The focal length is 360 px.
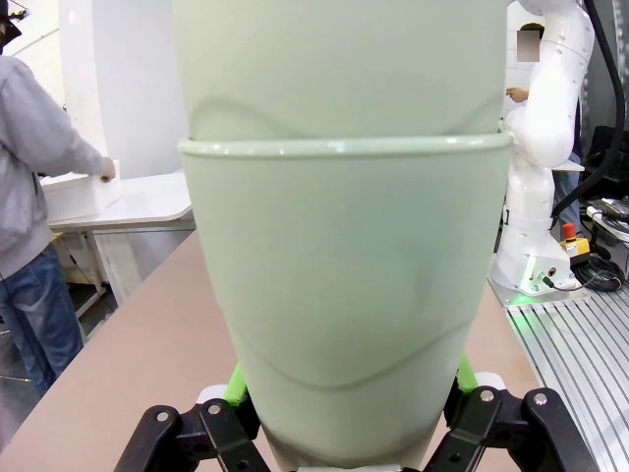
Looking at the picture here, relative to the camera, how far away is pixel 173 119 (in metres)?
2.340

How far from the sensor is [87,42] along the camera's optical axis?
1.392 meters

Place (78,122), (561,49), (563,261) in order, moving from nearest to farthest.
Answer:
(561,49) < (563,261) < (78,122)

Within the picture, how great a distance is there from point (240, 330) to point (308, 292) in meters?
0.025

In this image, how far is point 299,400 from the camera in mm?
84

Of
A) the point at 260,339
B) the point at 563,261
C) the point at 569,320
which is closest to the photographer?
the point at 260,339

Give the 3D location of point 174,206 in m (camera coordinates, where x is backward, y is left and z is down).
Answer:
(-1.076, 0.449, -0.116)

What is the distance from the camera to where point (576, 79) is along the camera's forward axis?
1.572 ft

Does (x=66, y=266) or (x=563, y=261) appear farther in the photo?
(x=66, y=266)

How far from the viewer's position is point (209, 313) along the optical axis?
1.684 feet

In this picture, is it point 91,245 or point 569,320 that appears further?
point 91,245

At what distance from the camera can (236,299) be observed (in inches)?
3.01

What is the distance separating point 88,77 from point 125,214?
1.058 meters

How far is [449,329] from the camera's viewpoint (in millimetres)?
76

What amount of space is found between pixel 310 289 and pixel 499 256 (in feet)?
2.600

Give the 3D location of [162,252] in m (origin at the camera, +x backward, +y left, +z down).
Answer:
(-2.159, 0.983, 0.063)

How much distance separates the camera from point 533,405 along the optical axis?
0.260 ft

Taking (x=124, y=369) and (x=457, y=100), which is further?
(x=124, y=369)

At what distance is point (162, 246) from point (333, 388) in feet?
7.547

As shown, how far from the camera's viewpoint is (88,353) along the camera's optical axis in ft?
1.399

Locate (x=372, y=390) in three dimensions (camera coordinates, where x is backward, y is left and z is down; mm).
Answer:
(-80, -14, 35)

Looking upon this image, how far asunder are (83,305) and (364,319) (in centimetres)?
270.8
